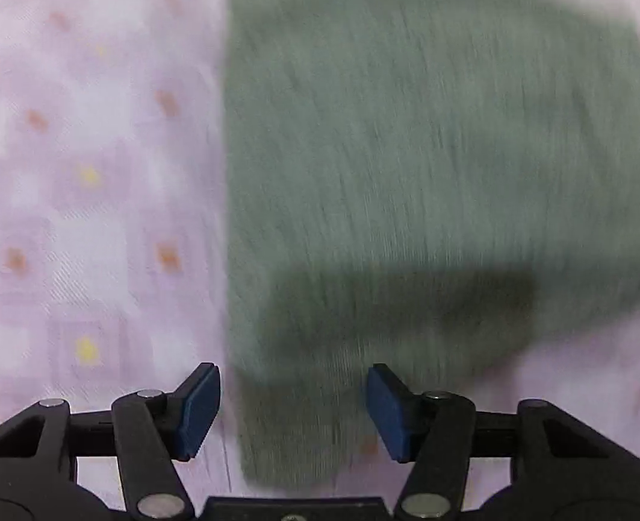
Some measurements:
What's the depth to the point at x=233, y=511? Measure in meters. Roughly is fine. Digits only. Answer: 0.06
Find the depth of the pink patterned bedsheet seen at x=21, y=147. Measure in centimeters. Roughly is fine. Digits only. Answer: 19
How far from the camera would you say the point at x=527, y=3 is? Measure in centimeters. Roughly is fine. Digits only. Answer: 24
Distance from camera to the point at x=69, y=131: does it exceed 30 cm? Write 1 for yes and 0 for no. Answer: 0
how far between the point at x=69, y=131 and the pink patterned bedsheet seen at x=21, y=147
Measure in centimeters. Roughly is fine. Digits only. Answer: 3
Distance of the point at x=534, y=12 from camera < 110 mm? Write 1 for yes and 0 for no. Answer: 0
